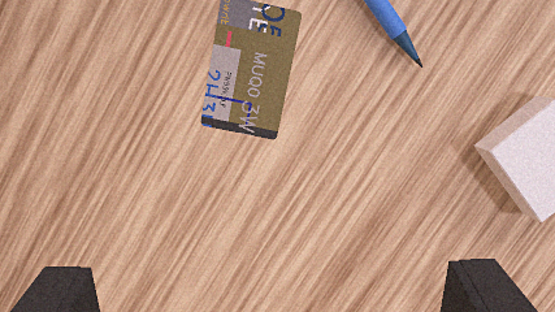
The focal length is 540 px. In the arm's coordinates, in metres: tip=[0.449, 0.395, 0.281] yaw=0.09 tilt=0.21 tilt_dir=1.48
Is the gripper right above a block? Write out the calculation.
Block: at (540, 157)
Spot straight below the gripper: (254, 139)
Offset right in the image ≈ 0.193 m
Offset up in the image ≈ -0.013 m
Image right, in the arm's axes = (cos(yaw), sin(yaw)) = (cos(0.09), sin(0.09)) = (0.996, 0.090)
Image up, in the arm's axes = (-sin(yaw), cos(yaw)) = (-0.090, 0.996)
Move = offset right × image right + offset up × image up = 0.193 × (0.996, 0.090) + (-0.013) × (-0.090, 0.996) = (0.193, 0.004) m
New position = tip + move = (0.449, 0.395) + (0.193, 0.004) = (0.642, 0.399) m
Distance to move = √(0.193² + 0.004²) = 0.193 m
Lined up (within 0.02 m)? 0.193 ≥ 0.02, so no
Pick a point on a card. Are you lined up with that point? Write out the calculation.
Card: at (250, 66)
Spot straight below the gripper: (254, 139)
Offset right in the image ≈ -0.001 m
Offset up in the image ≈ 0.048 m
Image right, in the arm's axes = (cos(yaw), sin(yaw)) = (cos(0.09), sin(0.09)) = (0.996, 0.090)
Image up, in the arm's axes = (-sin(yaw), cos(yaw)) = (-0.090, 0.996)
Move = offset right × image right + offset up × image up = -0.001 × (0.996, 0.090) + 0.048 × (-0.090, 0.996) = (-0.005, 0.048) m
New position = tip + move = (0.449, 0.395) + (-0.005, 0.048) = (0.444, 0.443) m
Distance to move = √((-0.005)² + 0.048²) = 0.048 m
Lined up (within 0.02 m)? 0.048 ≥ 0.02, so no
